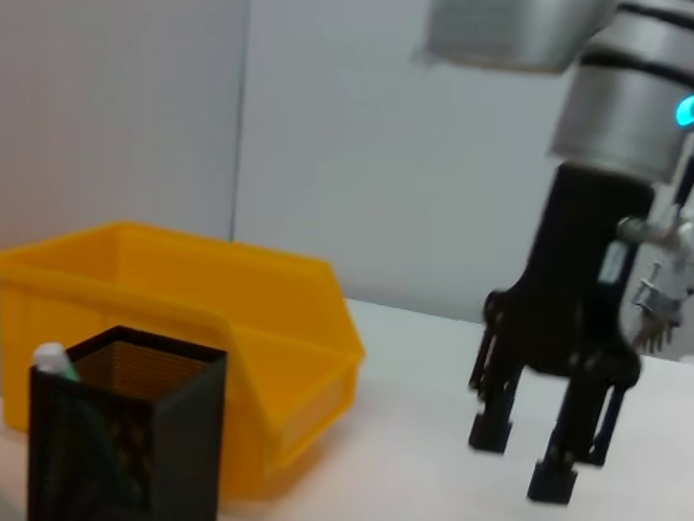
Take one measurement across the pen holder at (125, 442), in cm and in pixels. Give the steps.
True span ≈ 9.7 cm
Edge pixels: (29, 430), (222, 432)
Span in the image = √((222 − 29)² + (432 − 430)²) = 193 px
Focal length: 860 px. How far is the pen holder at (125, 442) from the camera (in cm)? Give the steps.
Depth = focal length × true span / span in the image = 860 × 9.7 / 193 = 43.2 cm
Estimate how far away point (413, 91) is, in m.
0.887
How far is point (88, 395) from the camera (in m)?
0.402
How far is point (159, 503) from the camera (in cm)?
40.9
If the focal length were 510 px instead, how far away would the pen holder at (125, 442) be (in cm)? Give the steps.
Depth = focal length × true span / span in the image = 510 × 9.7 / 193 = 25.6 cm
